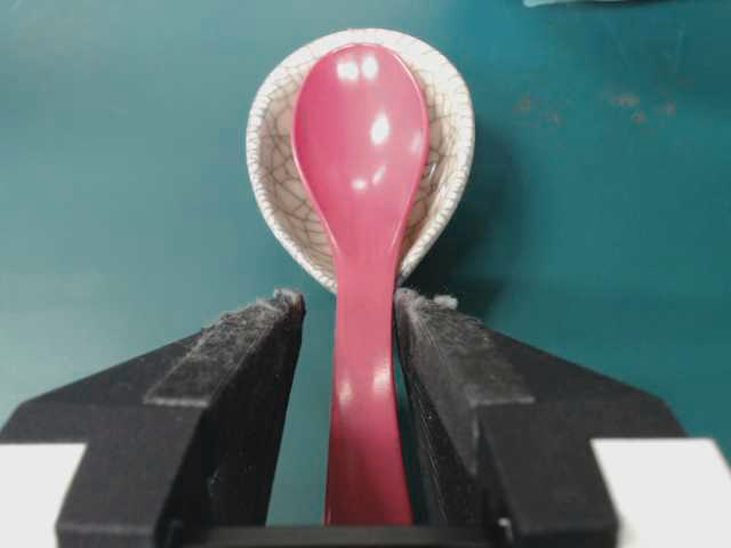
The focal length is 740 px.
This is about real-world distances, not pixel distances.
Query: Between the point at (426, 96) and the point at (573, 309), how far is it?
Result: roughly 0.073 m
Query: Work out how far the point at (291, 42) is from the camera's viewpoint.
Result: roughly 0.265 m
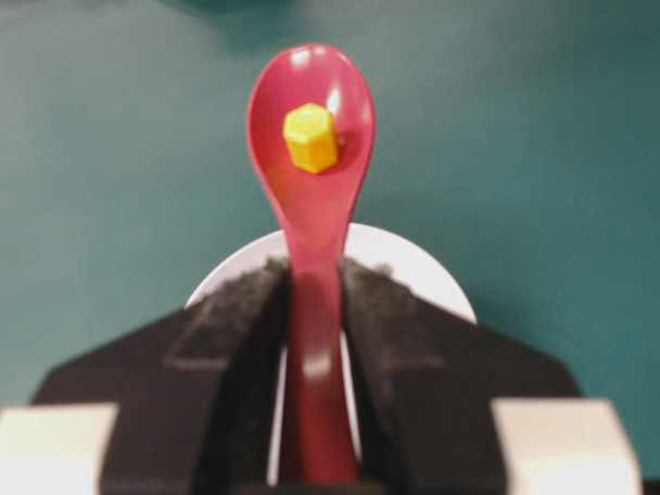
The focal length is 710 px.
Query: Between the point at (428, 1) and the point at (572, 41), how far is it?
Result: roughly 0.114 m
Query: Work out how far the point at (496, 140) is from the camera's viewpoint.
Result: roughly 0.474 m
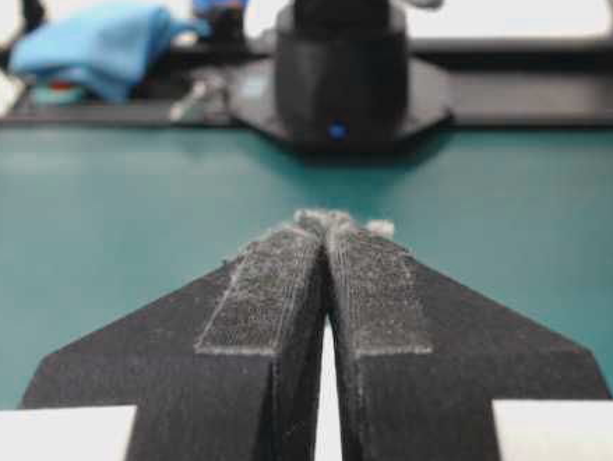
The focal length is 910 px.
Query: Between the point at (535, 199) and the point at (207, 38), how far is it?
Result: roughly 0.444 m
Query: Work out how far the point at (476, 62) is from the camera's viewpoint.
Result: roughly 0.984 m
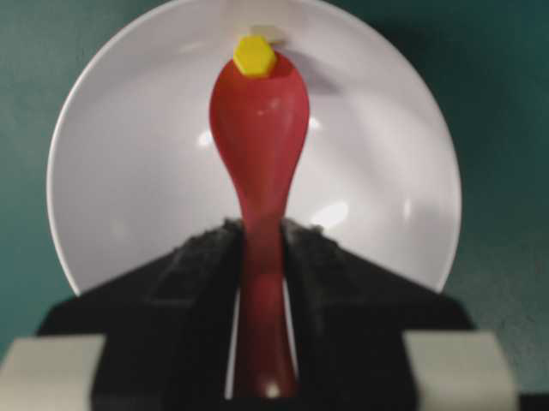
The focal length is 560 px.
Query: Between the point at (259, 218) and the point at (444, 182), how far is it?
Result: roughly 0.078 m
Query: Work out how far the point at (361, 117) is from the camera's viewpoint.
Result: roughly 0.235 m
